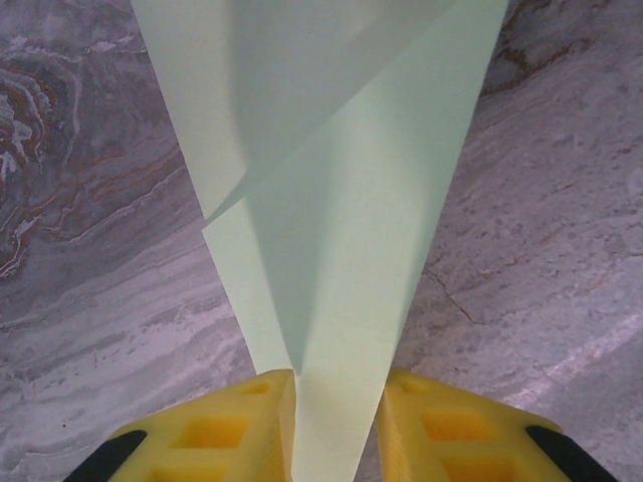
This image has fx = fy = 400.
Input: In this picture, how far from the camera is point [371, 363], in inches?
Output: 4.3 in, roughly.
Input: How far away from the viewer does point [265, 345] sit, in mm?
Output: Looks like 116 mm.
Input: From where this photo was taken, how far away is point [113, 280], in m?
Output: Close to 0.127 m.
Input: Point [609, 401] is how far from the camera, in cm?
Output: Roughly 10.0 cm from the viewpoint.
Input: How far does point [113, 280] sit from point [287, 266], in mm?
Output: Best guess: 59 mm.
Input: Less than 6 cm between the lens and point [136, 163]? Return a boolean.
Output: False
